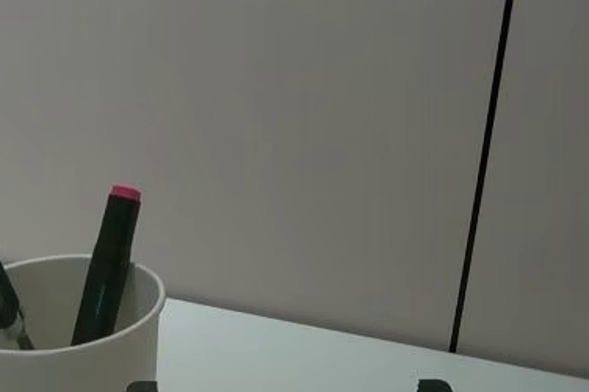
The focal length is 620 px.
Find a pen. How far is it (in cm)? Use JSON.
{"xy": [112, 253], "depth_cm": 25.9}
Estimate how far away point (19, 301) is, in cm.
28.1
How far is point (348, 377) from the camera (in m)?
0.42
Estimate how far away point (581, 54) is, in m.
0.35
